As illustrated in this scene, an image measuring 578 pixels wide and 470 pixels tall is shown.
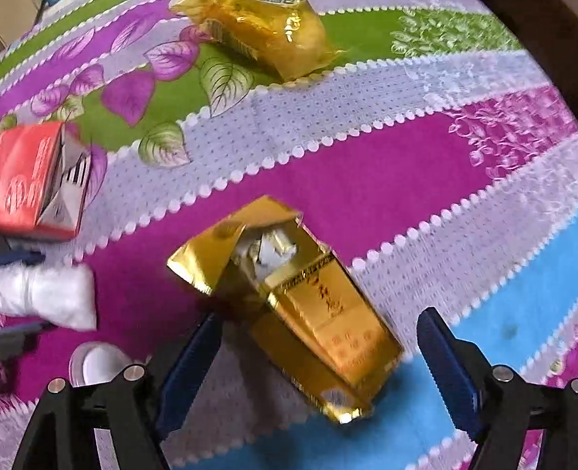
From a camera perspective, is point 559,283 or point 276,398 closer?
point 276,398

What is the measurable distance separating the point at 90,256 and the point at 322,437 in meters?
0.179

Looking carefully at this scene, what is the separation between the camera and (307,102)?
7.99 inches

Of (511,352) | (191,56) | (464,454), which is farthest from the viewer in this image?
(191,56)

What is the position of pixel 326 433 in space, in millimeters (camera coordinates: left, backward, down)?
(-19, -147, 116)

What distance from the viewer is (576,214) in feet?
0.689

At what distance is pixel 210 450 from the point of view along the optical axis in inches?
5.41

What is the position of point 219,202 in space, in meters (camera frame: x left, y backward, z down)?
(0.042, -0.177, -0.019)

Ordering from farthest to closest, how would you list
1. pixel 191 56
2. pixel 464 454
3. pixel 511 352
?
pixel 191 56, pixel 511 352, pixel 464 454

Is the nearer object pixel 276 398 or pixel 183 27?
pixel 276 398

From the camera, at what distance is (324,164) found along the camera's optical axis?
192 mm

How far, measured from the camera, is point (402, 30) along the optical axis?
0.242 m

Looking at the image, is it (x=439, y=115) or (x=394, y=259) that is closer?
(x=394, y=259)

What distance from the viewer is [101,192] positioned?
0.568 ft

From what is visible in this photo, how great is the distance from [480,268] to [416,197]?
7.2cm

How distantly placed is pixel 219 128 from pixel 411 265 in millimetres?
156

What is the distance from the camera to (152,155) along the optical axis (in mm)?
183

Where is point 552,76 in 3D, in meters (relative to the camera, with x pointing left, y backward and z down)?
(-0.675, -0.466, -0.421)

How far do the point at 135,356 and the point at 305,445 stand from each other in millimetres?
111

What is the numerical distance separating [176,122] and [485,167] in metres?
0.244

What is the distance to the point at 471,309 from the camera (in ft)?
0.574

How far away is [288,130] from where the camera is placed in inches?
7.70

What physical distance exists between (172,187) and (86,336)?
0.110 meters
